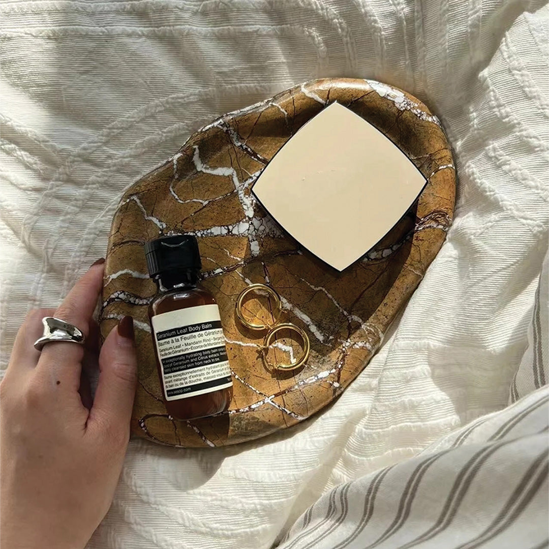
Q: Would you mind estimating how wide the small amber glass bottle is, in millimeters?
A: approx. 34 millimetres
Q: I'm about to grab the brown marble tray at <273, 256>. How wide is it, in millimeters?
A: approx. 155 millimetres
Q: Let me know the length of the small amber glass bottle. Report lengths in millimeters.
A: approx. 90 millimetres
Q: Exceeds 10 millimetres in width: the gold hoop earring at <292, 329>? Answer yes or no.
A: yes
